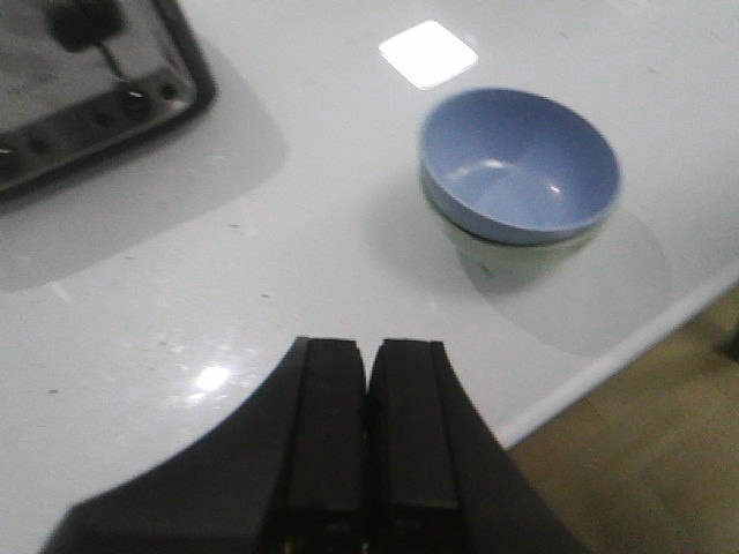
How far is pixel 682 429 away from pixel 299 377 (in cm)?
122.3

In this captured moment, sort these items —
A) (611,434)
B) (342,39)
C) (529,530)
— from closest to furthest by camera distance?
(529,530) < (342,39) < (611,434)

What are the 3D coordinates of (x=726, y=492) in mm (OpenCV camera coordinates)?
(645, 436, 1029)

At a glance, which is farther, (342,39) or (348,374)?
(342,39)

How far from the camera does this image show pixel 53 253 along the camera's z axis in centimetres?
46.3

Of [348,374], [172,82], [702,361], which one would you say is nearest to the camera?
[348,374]

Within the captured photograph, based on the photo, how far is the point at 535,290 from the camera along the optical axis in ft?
1.306

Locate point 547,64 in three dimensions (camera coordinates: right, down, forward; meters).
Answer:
(0.169, -0.178, 0.543)

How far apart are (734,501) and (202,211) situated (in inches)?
42.38

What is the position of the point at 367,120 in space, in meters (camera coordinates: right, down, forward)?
(-0.003, -0.121, 0.522)

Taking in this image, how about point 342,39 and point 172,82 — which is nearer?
point 172,82

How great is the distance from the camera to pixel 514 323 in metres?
0.384

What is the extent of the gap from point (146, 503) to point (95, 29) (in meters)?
0.440

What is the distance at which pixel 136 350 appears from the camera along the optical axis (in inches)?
15.80

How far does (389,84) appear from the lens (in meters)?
0.549

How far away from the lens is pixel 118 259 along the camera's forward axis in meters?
0.453

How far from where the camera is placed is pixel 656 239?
1.355 ft

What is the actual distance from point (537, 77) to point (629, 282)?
0.231 m

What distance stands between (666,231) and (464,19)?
0.315 m

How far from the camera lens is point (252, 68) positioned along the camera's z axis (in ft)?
1.921

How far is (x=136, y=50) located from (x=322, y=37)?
209mm

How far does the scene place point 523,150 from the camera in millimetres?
434

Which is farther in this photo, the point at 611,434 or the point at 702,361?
the point at 702,361
